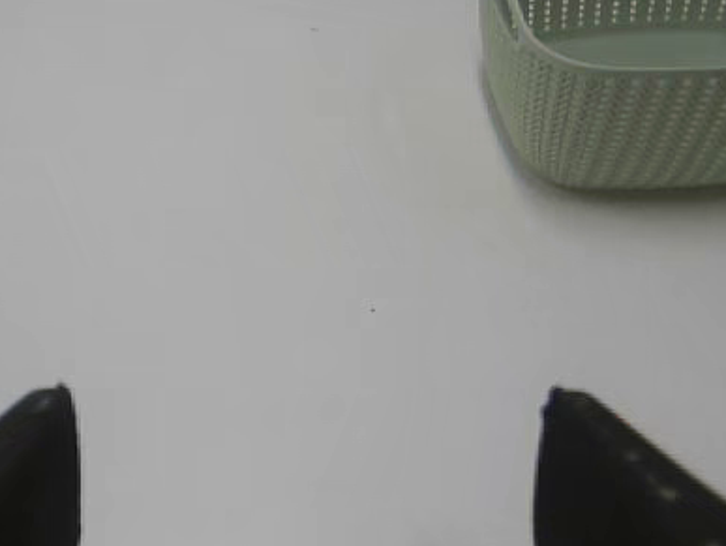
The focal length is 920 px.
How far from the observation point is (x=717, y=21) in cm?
57.2

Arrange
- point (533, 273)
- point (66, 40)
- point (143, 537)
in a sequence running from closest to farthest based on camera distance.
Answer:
point (143, 537) < point (533, 273) < point (66, 40)

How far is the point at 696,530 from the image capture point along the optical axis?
88 millimetres

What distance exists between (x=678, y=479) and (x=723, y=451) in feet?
1.07

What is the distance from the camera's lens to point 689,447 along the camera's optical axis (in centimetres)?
40.0

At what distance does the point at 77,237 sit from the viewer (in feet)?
1.47

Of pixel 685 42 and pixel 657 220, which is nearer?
pixel 657 220

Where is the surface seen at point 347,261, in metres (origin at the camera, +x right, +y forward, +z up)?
(-0.007, 0.454, 0.006)

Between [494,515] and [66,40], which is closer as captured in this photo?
[494,515]

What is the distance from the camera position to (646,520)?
91 millimetres

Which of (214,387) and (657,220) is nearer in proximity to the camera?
(214,387)

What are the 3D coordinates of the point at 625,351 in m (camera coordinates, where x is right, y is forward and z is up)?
(0.118, 0.432, -0.035)

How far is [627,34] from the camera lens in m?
0.57

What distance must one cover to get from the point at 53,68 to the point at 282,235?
0.19 meters

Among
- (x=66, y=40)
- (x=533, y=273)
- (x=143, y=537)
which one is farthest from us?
(x=66, y=40)

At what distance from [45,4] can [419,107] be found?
25.1cm

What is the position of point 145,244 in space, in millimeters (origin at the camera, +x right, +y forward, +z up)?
(-108, 449, 14)

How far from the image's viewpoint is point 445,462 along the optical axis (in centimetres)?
38.8

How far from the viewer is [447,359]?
0.42m

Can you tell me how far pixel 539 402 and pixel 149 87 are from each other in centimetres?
28.4

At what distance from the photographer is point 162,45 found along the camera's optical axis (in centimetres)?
55.2

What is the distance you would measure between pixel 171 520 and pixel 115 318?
0.340ft

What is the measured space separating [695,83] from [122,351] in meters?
0.27
